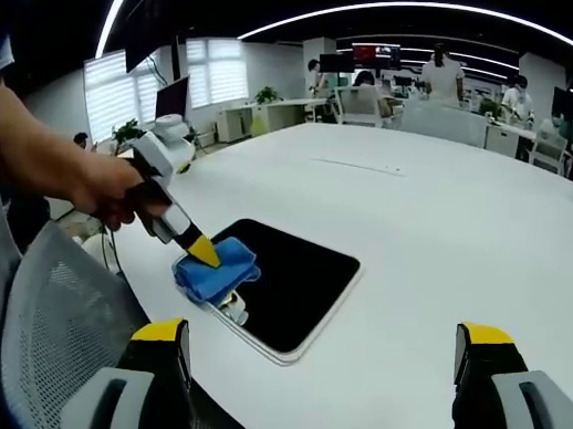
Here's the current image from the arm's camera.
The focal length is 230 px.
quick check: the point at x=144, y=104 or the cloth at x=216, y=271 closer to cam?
the cloth at x=216, y=271
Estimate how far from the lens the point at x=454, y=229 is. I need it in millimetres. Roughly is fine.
about 320 mm
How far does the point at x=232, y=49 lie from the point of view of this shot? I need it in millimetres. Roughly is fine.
about 4068 mm
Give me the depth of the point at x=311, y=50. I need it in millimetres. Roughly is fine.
about 4893 mm
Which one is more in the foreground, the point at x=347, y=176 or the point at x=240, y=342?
the point at x=240, y=342
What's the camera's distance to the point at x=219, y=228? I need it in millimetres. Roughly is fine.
about 387 mm
